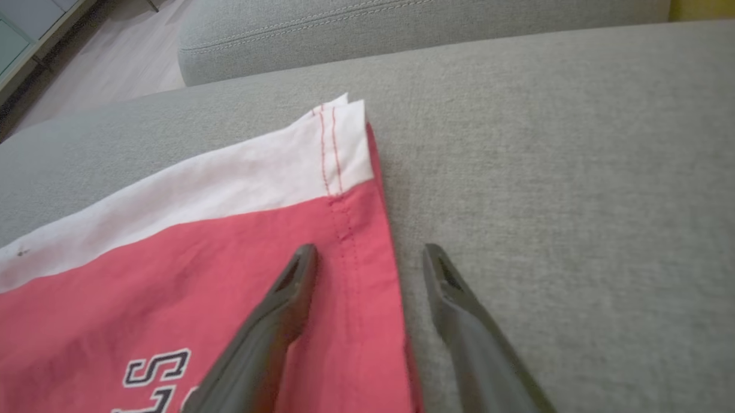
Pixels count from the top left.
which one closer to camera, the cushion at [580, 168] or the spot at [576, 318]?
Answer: the spot at [576, 318]
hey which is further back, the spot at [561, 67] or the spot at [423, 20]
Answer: the spot at [423, 20]
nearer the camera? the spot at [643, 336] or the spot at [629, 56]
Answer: the spot at [643, 336]
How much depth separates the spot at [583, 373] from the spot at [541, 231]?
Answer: 2.3 centimeters
